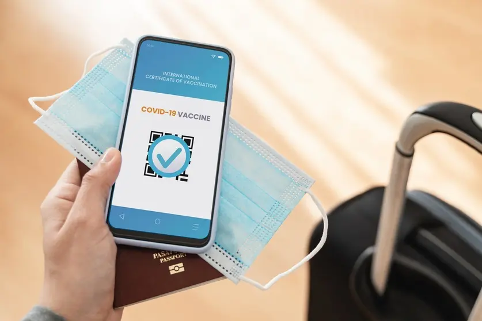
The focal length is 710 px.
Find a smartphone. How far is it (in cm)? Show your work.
Pixel: (171, 145)
Edges: (158, 247), (185, 42)
Size in pixels = sqrt((185 - 158)^2 + (247 - 42)^2) = 207 px
True size ≈ 15.0 cm
Depth = focal length * true size / size in pixels = 710 * 15.0 / 207 = 51.4 cm
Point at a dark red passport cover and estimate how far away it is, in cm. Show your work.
Pixel: (155, 271)
Edges: (116, 261), (224, 277)
Size in pixels = sqrt((224 - 116)^2 + (277 - 261)^2) = 109 px
True size ≈ 7.7 cm
Depth = focal length * true size / size in pixels = 710 * 7.7 / 109 = 50.2 cm
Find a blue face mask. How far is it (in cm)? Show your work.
Pixel: (243, 164)
Edges: (33, 97), (321, 247)
Size in pixels = sqrt((321 - 33)^2 + (247 - 97)^2) = 325 px
True size ≈ 24.0 cm
Depth = focal length * true size / size in pixels = 710 * 24.0 / 325 = 52.4 cm
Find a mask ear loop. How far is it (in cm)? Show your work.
Pixel: (306, 258)
Edges: (264, 289), (326, 213)
Size in pixels = sqrt((326 - 264)^2 + (289 - 213)^2) = 98 px
True size ≈ 7.1 cm
Depth = focal length * true size / size in pixels = 710 * 7.1 / 98 = 51.4 cm
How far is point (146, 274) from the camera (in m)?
0.492
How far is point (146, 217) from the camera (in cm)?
49.9
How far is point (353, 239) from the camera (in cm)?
64.4
